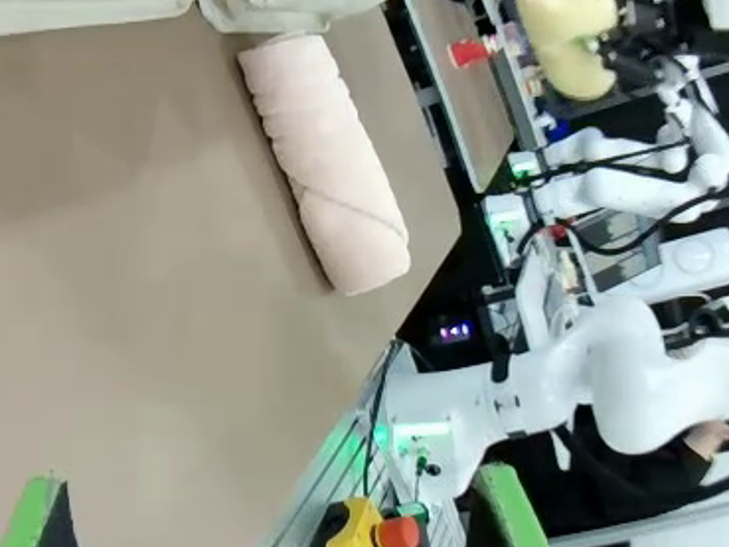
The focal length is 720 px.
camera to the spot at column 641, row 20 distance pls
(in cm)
59.7 centimeters

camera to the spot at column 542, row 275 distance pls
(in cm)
245.8 centimeters

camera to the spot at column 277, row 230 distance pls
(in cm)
54.1 centimeters

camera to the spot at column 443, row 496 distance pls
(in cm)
100.4 centimeters

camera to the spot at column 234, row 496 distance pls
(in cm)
39.8 centimeters

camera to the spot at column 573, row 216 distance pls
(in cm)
204.1 centimeters

